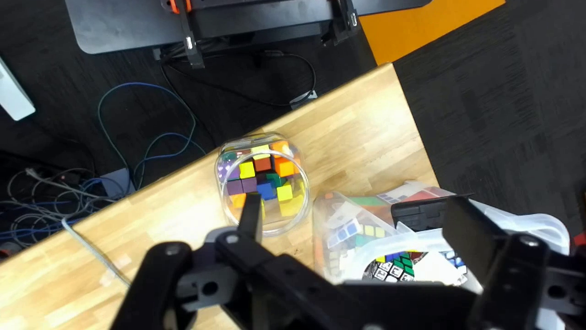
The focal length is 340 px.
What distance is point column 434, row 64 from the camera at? 56.4 in
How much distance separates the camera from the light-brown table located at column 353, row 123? 25.6 in
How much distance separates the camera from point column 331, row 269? 22.0 in
